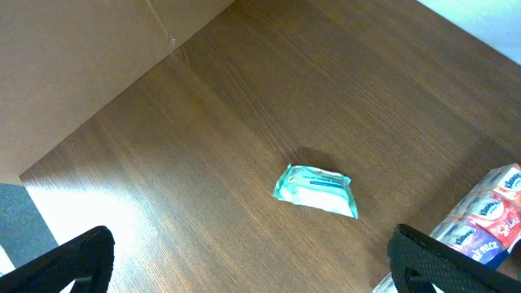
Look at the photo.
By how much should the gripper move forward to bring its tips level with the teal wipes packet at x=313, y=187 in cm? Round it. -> Approximately 25 centimetres
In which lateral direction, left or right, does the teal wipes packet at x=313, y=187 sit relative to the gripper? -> Right
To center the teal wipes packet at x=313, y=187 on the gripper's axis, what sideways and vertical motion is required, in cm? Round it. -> 8 centimetres to the right / 15 centimetres down
